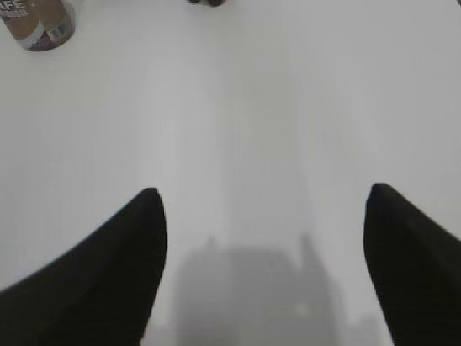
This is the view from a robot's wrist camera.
Holding the coffee bottle at pixel (34, 13) still, which way must the gripper be shifted, left or right as the camera sees it, to end up at the coffee bottle at pixel (34, 13)?
(A) right
(B) left
B
Which gripper side, left or right, should face away from the coffee bottle at pixel (34, 13) for a sideways push, as the camera sees it?
(A) right
(B) left
A
